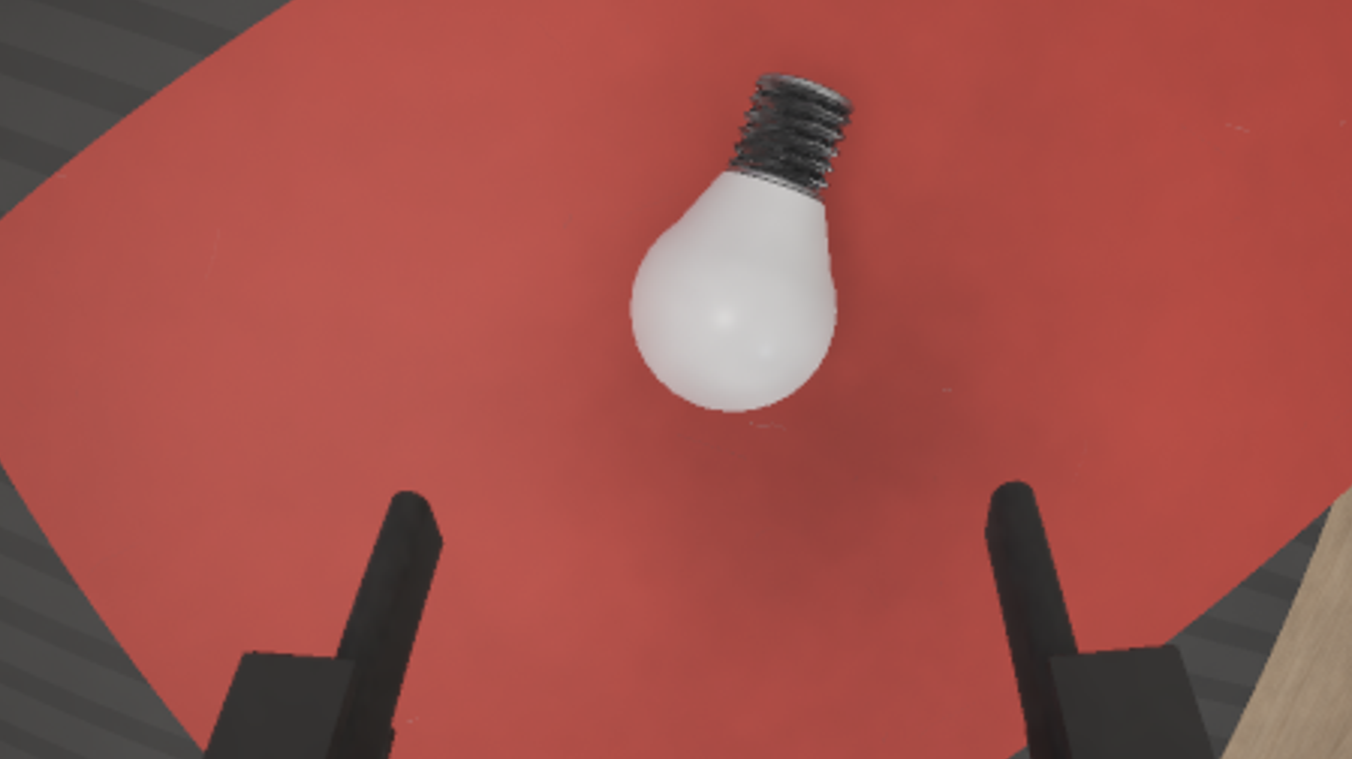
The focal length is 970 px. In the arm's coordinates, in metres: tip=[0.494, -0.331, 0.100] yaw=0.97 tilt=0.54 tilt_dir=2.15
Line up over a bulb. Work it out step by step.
Bulb: pixel (751, 260)
Spot straight below the gripper: (632, 381)
Offset right in the picture ≈ 0.023 m
Offset up in the picture ≈ 0.033 m
Picture right, in the arm's axes = (cos(yaw), sin(yaw)) = (cos(0.97), sin(0.97)) = (0.565, 0.825)
Picture up, in the arm's axes = (-sin(yaw), cos(yaw)) = (-0.825, 0.565)
Move = offset right × picture right + offset up × picture up = 0.023 × (0.565, 0.825) + 0.033 × (-0.825, 0.565) = (-0.014, 0.038) m
Goal = tip + move = (0.494, -0.331) + (-0.014, 0.038) = (0.480, -0.293) m
Length of the move = √((-0.014)² + 0.038²) = 0.040 m
Lined up to begin with (within 0.02 m)? 0.040 ≥ 0.02, so no
